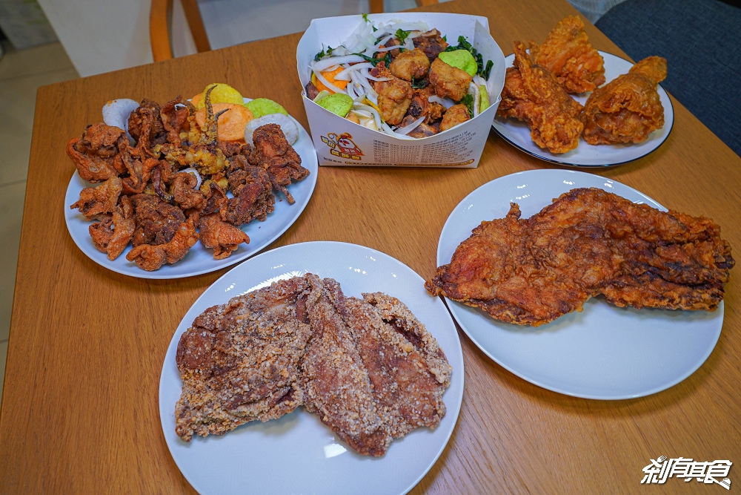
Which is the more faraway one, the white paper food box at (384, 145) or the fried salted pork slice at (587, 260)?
white paper food box
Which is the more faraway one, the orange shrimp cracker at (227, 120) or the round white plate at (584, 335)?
orange shrimp cracker
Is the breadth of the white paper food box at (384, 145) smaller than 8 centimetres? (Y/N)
N
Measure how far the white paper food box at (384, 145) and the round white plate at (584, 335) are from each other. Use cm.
23.5
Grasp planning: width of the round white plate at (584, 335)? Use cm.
21.8
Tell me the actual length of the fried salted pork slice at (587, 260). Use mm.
233
